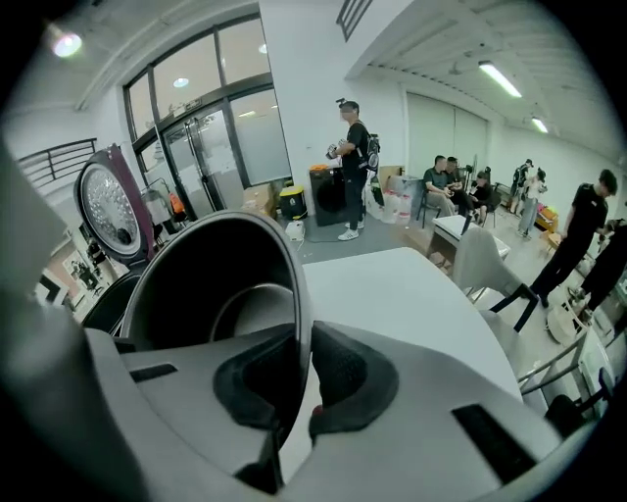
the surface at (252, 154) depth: 2.46 m
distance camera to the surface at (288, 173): 2.75 m
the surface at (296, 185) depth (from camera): 2.67 m
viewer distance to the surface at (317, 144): 2.29 m
